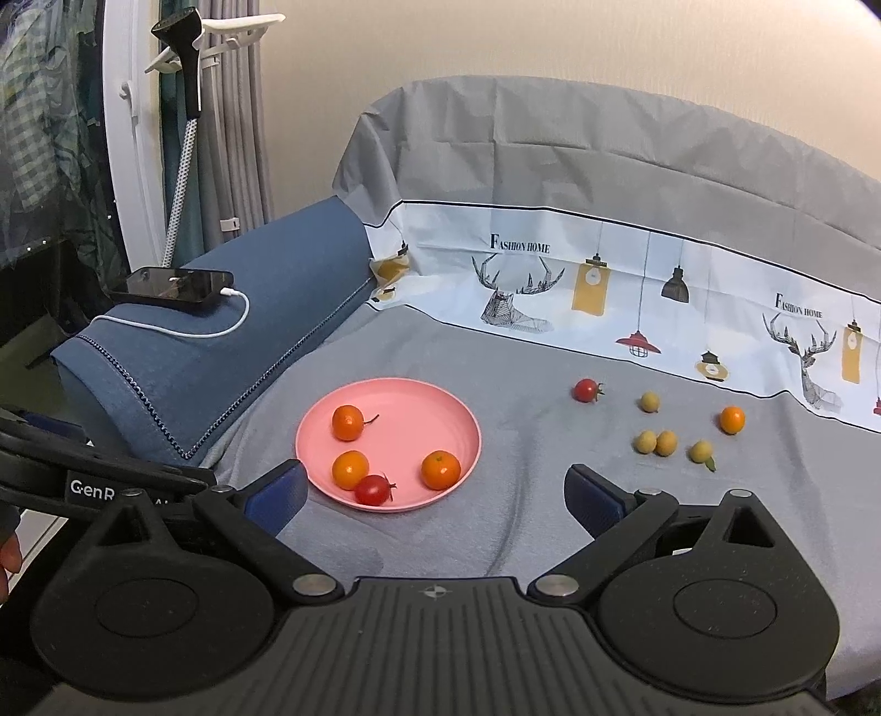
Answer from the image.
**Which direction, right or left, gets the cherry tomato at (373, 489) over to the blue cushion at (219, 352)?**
Left

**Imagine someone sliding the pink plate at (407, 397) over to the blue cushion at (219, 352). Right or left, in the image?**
Left

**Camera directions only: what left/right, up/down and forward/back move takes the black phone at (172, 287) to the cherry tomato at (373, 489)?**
251 millimetres right, 210 millimetres down and 31 millimetres back

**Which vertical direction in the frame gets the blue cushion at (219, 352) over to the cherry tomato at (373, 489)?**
Down

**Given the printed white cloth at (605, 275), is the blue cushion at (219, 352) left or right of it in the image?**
Left

